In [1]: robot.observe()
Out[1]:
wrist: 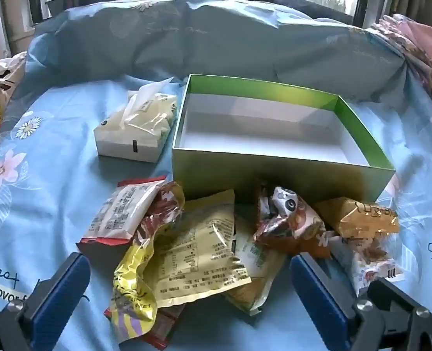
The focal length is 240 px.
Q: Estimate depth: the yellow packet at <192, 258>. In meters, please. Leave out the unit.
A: 0.184
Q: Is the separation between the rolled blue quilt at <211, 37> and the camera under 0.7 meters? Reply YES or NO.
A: YES.
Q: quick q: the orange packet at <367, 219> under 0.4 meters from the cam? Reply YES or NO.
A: YES.
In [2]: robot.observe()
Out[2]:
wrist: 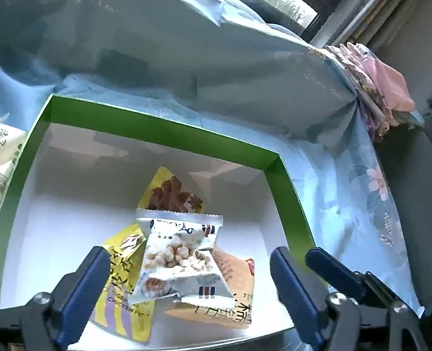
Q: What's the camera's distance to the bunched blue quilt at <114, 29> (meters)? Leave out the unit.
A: 0.317
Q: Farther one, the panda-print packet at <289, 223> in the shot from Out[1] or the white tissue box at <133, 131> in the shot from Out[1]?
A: white tissue box
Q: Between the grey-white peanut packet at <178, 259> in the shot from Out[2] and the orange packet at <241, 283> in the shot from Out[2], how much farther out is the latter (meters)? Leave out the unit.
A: 0.039
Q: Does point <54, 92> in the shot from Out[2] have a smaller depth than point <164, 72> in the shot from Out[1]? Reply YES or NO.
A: YES.
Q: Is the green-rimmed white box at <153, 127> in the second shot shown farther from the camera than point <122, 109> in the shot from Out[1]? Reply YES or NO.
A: NO.
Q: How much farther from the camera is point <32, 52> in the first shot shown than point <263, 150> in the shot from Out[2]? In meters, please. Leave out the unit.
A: 0.159
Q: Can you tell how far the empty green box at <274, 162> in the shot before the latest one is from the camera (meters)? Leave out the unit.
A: 0.227
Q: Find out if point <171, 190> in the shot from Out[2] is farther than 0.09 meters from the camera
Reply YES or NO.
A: YES.
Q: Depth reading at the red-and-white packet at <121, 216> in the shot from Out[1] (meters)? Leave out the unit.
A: 0.208
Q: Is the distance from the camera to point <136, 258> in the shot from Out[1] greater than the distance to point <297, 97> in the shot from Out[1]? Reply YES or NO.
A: NO.
